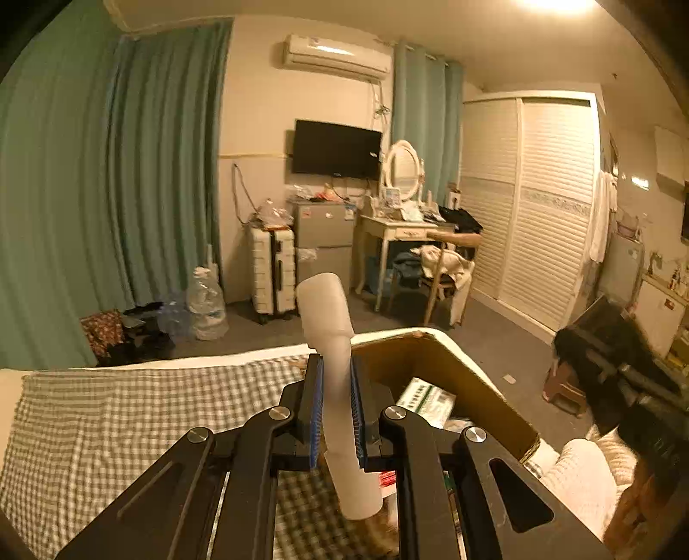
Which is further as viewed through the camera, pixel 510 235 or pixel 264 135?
pixel 510 235

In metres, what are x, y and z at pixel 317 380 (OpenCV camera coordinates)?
(-0.006, 0.032, 0.096)

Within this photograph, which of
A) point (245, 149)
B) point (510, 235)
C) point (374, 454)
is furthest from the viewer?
point (510, 235)

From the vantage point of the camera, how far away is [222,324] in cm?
157.1

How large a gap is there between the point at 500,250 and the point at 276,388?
2.253 m

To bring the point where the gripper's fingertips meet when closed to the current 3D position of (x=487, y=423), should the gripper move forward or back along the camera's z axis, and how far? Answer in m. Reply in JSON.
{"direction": "forward", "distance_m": 0.177}

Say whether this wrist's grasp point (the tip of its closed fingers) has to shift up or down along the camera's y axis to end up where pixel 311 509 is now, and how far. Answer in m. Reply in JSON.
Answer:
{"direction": "down", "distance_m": 0.259}

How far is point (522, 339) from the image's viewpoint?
1.670 metres

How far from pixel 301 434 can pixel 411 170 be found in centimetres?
234.8

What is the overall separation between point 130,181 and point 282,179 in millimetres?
1190

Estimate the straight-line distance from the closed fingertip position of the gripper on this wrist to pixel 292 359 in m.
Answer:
0.426

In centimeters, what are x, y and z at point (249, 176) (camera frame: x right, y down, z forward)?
(-60.9, -85.6, 171.7)

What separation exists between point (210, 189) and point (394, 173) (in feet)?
4.766

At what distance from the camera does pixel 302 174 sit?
1829mm

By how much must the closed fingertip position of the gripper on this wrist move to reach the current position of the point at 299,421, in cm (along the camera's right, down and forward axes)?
(-1.0, 0.3, -5.8)

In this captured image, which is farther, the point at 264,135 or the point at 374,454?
the point at 264,135

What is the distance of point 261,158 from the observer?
1693 millimetres

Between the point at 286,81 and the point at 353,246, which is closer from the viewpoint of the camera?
the point at 286,81

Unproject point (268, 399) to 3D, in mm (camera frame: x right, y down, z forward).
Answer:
(-118, 187, 439)

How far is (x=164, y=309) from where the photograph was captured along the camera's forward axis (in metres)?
1.439

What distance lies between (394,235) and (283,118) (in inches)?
47.49

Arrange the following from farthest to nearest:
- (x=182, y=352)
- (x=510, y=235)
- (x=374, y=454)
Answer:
(x=510, y=235), (x=182, y=352), (x=374, y=454)

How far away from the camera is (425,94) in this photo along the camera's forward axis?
69.84 inches

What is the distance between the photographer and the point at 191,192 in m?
1.640

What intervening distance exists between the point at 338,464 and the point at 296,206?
1.659 m

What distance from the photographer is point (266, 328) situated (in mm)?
1709

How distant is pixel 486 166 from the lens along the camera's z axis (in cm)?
192.0
